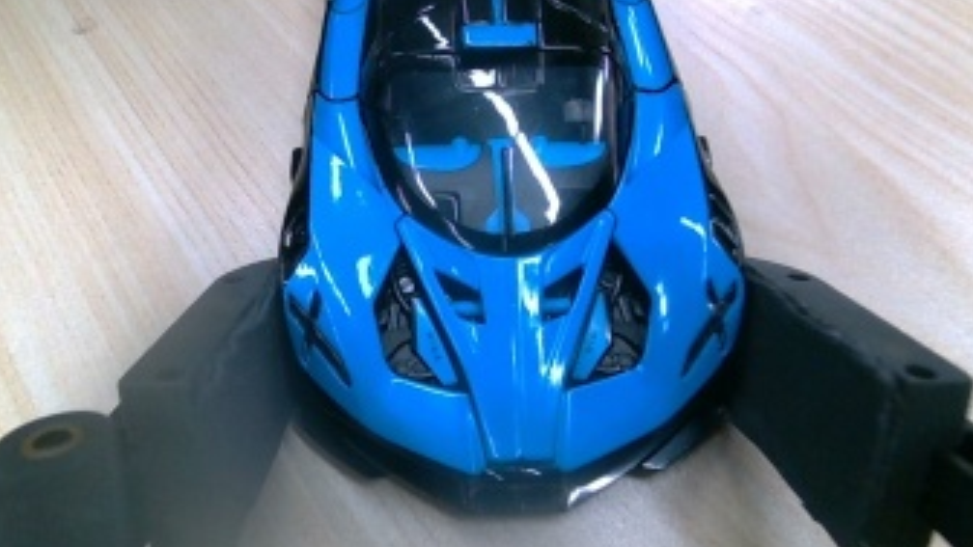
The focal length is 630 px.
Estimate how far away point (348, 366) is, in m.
0.077
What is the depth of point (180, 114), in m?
0.136
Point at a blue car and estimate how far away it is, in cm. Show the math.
Pixel: (514, 287)
Edge pixels: (288, 212), (731, 212)
Apparent size = 731 - 288 = 443 px
Physical size ≈ 6.1 cm
Distance from the camera = focal length · physical size / apparent size = 630 · 6.1 / 443 = 8.7 cm
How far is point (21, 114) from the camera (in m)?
0.137
